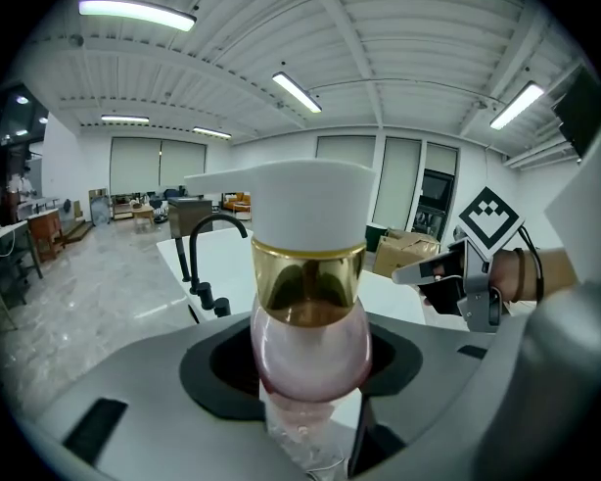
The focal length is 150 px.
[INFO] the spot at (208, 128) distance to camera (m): 3.21
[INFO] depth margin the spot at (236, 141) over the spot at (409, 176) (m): 2.47
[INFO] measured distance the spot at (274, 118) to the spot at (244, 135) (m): 2.09
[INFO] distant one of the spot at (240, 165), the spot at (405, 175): spot at (240, 165)
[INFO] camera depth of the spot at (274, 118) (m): 3.28
